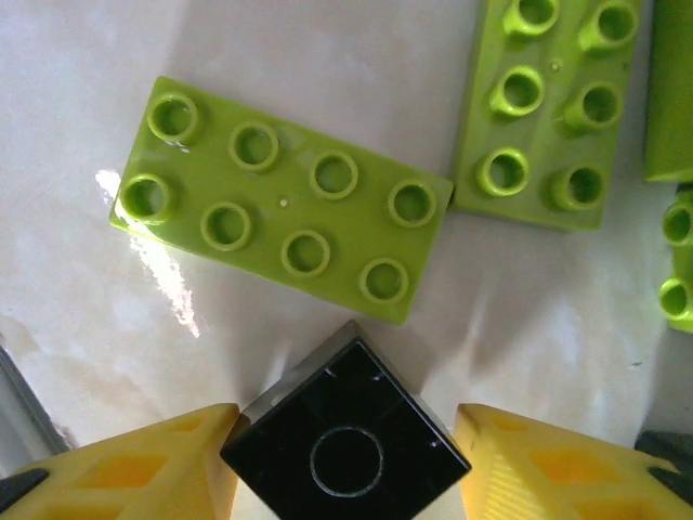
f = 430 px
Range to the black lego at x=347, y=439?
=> roughly 7.0 centimetres
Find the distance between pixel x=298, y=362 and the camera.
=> roughly 9.6 centimetres
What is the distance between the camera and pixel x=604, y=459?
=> roughly 6.7 centimetres
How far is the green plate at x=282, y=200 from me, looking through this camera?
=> roughly 8.4 centimetres
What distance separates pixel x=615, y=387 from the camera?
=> roughly 10.0 centimetres
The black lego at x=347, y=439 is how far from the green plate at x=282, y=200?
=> roughly 4.6 centimetres
